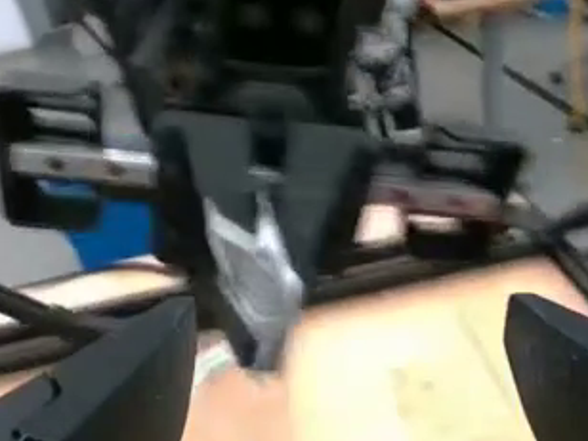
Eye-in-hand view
Say which is more distant from the camera: point <520, 69> or point <79, 157>. Answer: point <520, 69>
Which is at a greater distance from the camera, point <323, 63> or point <401, 42>? Answer: point <401, 42>
distance from camera to point <209, 20>? Give it in cm. Leave out the unit. Answer: 21.4
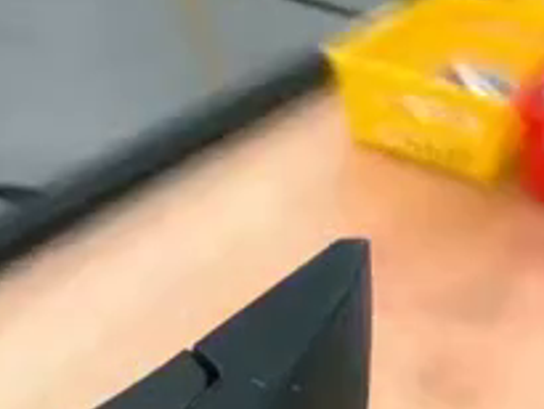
Say which is more distant from the camera: point <282, 43> or point <356, 213>. Answer: point <282, 43>
Which is at a greater distance from the camera, point <171, 134> or point <510, 256>? Answer: point <171, 134>
distance from camera to point <104, 282>? Give it in cm. Leave out the unit. Answer: 39.9
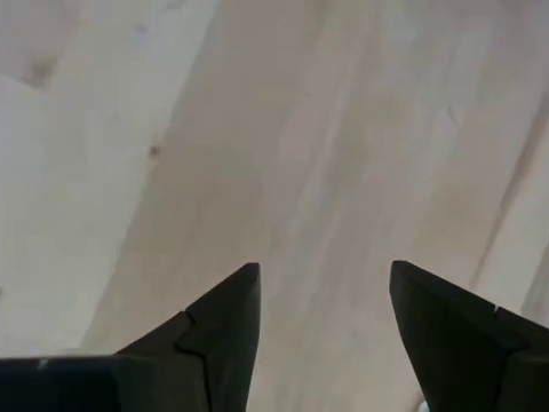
Say which is more distant from the camera: point <257, 71> or point <352, 331>. Answer: point <352, 331>
Which is at a greater distance from the camera, point <403, 144> or point <81, 258>? Answer: point <403, 144>
distance from camera to point <92, 113>? Give it in cm. Leave out the unit. Answer: 15.3
